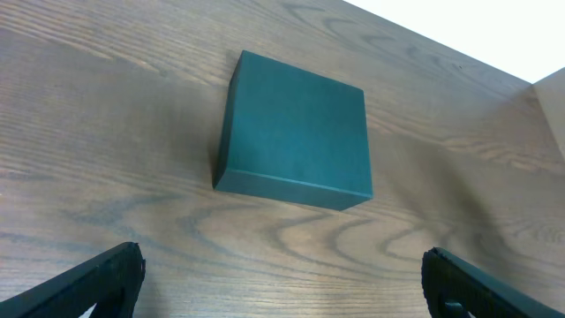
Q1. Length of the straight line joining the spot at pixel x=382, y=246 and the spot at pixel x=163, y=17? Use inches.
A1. about 20.2 inches

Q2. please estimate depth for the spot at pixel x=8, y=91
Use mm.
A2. about 334 millimeters

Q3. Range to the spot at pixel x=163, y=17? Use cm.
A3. about 46.0 centimeters

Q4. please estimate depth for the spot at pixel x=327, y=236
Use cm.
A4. about 42.9 centimeters

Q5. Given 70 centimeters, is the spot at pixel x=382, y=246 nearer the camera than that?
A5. yes

